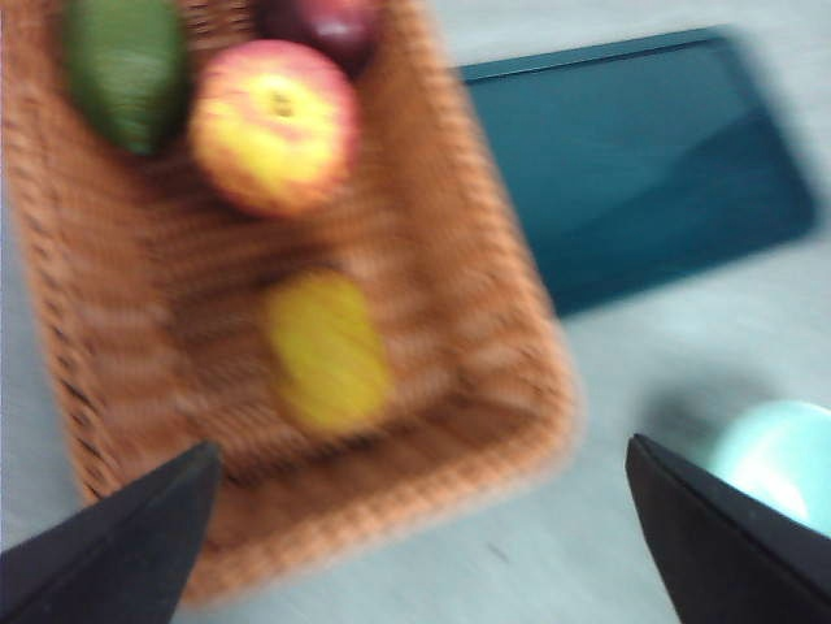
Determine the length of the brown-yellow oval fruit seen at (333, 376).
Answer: 0.070m
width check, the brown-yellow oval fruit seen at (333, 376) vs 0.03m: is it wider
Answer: yes
